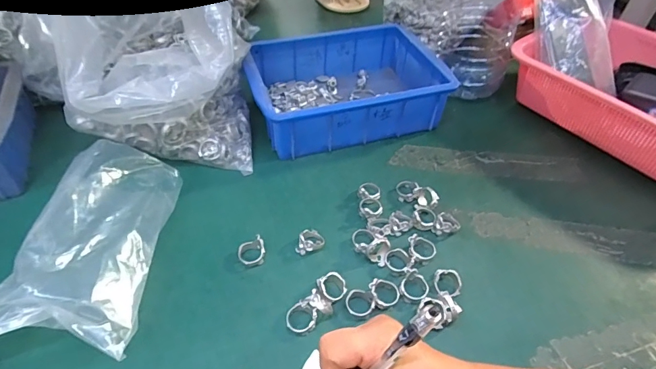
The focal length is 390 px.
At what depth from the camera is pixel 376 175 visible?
46.3cm

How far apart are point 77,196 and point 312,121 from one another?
0.240 meters

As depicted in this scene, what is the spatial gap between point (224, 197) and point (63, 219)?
156 mm

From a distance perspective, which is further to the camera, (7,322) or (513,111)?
(513,111)

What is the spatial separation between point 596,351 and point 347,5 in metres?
0.682

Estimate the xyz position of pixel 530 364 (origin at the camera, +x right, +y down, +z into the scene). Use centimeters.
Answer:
(16.5, 14.7, 32.1)

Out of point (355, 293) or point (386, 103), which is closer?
point (355, 293)

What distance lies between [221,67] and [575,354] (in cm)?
40.5

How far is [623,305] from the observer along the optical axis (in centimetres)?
35.7

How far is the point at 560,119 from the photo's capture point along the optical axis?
51.6cm

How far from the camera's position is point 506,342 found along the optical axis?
333 mm

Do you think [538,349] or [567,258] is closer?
[538,349]

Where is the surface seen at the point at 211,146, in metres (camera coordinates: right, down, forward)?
(-0.136, -0.044, 0.460)

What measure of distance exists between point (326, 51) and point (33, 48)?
1.227ft

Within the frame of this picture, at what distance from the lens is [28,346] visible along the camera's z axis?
0.317 meters

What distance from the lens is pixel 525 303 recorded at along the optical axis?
35.5 centimetres

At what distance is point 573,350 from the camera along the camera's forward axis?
0.328 metres

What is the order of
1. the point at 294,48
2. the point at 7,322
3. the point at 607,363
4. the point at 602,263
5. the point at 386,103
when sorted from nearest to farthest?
the point at 7,322
the point at 607,363
the point at 602,263
the point at 386,103
the point at 294,48

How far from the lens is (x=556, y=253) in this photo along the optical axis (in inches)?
15.48

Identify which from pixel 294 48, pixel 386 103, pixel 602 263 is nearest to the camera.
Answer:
pixel 602 263

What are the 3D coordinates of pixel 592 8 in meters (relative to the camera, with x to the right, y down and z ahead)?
(0.345, -0.229, 0.513)

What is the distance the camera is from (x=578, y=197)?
44.7cm

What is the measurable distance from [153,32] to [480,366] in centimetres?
53.3
